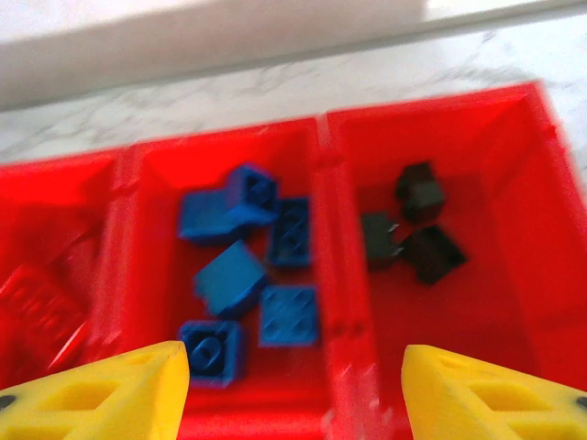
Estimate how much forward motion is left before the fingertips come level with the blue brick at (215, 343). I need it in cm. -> Approx. 8.8 cm.
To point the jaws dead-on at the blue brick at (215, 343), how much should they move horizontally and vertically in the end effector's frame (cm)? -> It's 4.6 cm to the left and 7.6 cm down in the gripper's frame.
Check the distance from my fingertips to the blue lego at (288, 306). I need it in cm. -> It measures 11.5 cm.
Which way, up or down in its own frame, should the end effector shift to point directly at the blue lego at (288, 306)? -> To aim directly at the blue lego at (288, 306), the end effector must shift, in its own frame, down.
